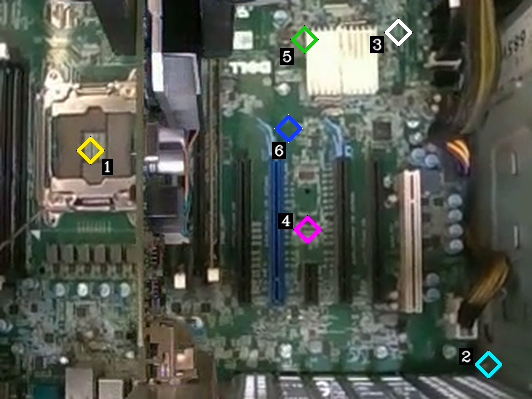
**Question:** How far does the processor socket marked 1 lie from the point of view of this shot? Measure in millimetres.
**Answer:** 396

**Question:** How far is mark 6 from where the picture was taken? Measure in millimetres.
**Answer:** 402

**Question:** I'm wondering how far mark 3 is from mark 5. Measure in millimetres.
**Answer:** 59

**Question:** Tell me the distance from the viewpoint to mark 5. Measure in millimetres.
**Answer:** 410

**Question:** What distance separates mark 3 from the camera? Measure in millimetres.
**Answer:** 411

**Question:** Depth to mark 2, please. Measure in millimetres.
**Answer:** 373

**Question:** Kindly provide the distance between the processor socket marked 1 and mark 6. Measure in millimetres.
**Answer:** 126

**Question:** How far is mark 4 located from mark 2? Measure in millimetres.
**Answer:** 132

